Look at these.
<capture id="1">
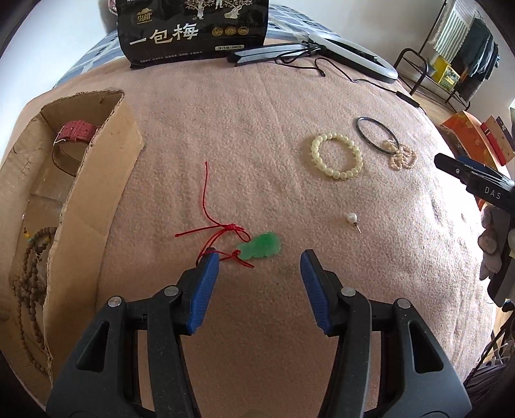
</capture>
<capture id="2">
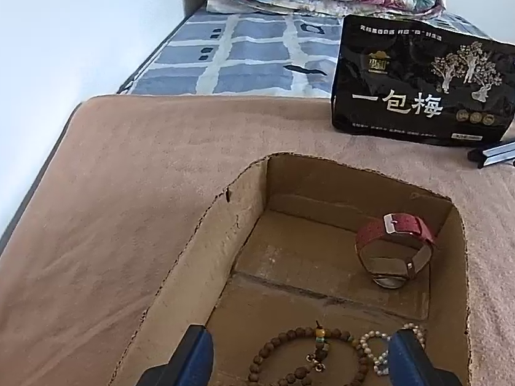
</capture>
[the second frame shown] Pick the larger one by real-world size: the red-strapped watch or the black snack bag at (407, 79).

black snack bag

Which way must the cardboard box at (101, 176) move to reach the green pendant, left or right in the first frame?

right

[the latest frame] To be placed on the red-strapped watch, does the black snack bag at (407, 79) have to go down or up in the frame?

down

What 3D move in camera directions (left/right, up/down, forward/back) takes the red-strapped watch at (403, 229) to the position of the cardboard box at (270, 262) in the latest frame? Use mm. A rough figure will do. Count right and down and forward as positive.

[-95, 25, 44]

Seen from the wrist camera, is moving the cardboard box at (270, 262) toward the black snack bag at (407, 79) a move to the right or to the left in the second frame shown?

right

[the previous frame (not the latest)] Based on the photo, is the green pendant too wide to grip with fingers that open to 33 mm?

No

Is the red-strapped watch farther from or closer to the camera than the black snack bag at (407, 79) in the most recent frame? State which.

closer

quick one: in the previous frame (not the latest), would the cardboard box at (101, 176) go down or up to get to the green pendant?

down

